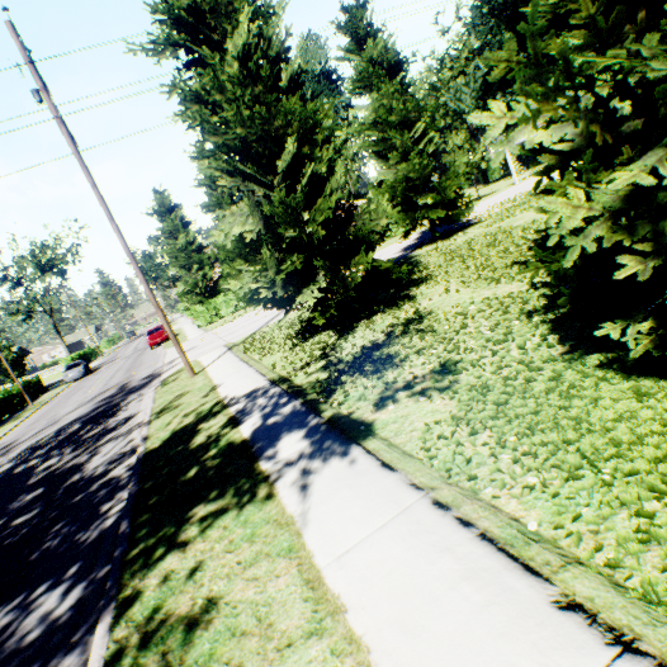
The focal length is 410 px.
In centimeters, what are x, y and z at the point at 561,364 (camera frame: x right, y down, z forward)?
(276, 38, 511)

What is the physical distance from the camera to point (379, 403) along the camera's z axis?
6274 mm

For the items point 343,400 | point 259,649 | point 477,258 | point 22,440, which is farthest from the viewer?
point 22,440

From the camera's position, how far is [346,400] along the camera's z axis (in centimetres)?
692

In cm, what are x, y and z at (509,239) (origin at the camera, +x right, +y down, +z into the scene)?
(595, -322, 1421)

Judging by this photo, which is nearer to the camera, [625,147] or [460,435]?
[625,147]

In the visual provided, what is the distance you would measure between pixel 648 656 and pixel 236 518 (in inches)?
148

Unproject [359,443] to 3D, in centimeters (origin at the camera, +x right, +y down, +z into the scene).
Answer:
(32, 140, 519)

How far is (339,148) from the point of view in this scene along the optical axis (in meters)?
11.6

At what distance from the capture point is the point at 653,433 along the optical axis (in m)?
3.56

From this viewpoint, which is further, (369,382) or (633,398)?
(369,382)

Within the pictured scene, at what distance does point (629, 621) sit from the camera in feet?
7.45

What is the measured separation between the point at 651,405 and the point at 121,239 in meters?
13.8

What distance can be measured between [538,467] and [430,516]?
1075 mm

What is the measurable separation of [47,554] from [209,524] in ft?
10.8

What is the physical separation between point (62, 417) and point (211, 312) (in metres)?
16.2

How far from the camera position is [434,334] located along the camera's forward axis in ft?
26.6

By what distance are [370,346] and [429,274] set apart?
20.3ft

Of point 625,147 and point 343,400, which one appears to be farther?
point 343,400

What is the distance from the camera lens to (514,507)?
11.2 ft

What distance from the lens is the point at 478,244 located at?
15871mm

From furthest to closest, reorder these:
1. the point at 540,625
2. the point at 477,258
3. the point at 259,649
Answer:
1. the point at 477,258
2. the point at 259,649
3. the point at 540,625

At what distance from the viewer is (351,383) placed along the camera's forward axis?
7.40 metres
